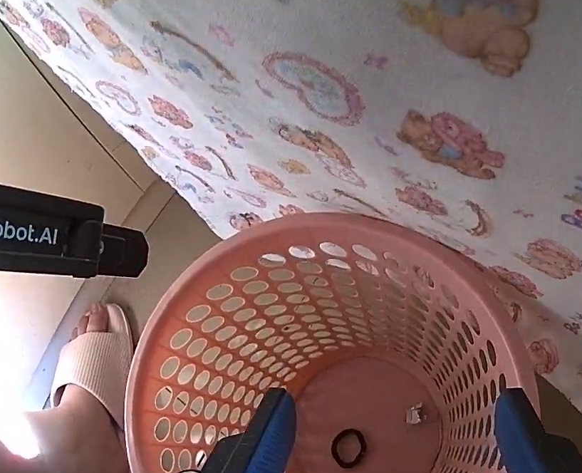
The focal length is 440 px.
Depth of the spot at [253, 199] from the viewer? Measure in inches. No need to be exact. around 13 in
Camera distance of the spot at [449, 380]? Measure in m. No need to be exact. around 0.34 m
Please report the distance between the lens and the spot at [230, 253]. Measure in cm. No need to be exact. around 29 cm
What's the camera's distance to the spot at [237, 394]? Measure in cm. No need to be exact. around 36 cm
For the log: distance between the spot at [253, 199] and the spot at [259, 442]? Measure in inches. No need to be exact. around 9 in
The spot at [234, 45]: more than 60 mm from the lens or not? yes
